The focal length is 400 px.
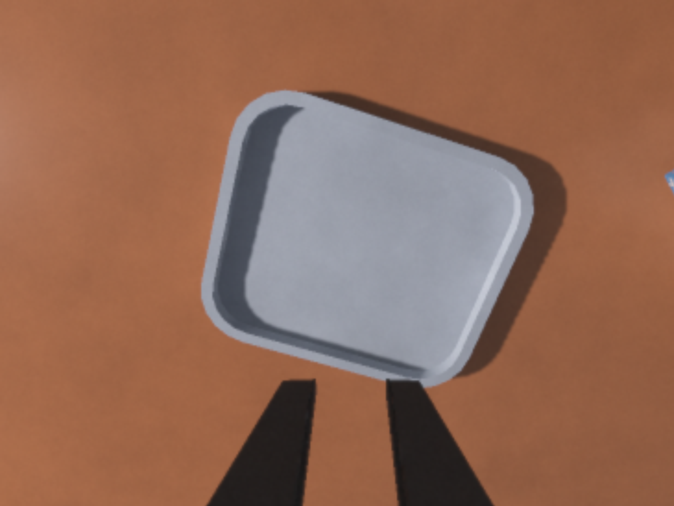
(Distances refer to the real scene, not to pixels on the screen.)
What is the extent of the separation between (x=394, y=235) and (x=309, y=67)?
0.294 feet

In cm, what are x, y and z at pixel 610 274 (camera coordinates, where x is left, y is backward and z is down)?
(-14.8, -21.1, 1.2)

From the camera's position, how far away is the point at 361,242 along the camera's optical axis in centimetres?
21.1

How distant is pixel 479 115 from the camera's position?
7.54 inches

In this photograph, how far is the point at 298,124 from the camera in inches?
7.69

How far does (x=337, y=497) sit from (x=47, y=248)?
0.233 m

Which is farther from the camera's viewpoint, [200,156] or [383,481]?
[383,481]

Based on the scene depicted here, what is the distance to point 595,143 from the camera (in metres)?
0.192

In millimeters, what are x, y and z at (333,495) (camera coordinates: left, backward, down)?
(2, -267, 164)

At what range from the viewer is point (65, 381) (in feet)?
0.824

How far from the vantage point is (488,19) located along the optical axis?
18.0 centimetres

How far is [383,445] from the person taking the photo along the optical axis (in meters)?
0.253

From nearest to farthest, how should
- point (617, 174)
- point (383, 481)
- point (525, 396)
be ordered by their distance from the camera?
1. point (617, 174)
2. point (525, 396)
3. point (383, 481)

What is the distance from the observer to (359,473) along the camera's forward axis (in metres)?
0.261

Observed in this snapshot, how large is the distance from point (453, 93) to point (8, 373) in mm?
300

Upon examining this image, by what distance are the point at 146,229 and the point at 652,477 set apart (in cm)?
34.6

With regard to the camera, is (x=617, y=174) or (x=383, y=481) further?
(x=383, y=481)

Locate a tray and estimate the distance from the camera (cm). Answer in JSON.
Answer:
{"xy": [359, 239], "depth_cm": 21.0}
